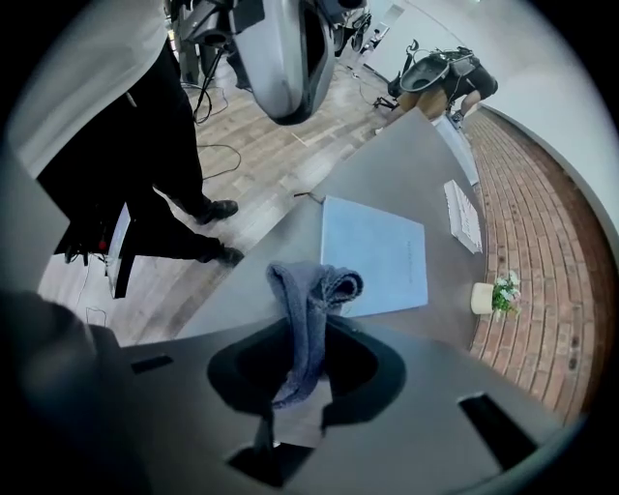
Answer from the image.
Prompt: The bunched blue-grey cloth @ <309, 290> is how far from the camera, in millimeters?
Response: 104 millimeters

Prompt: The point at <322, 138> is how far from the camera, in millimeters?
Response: 1176 millimeters

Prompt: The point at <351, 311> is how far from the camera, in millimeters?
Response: 165 millimeters

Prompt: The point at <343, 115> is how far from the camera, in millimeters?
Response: 1339 millimeters

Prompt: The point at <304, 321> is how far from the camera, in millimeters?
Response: 86 millimeters

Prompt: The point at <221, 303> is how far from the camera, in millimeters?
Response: 135 millimeters

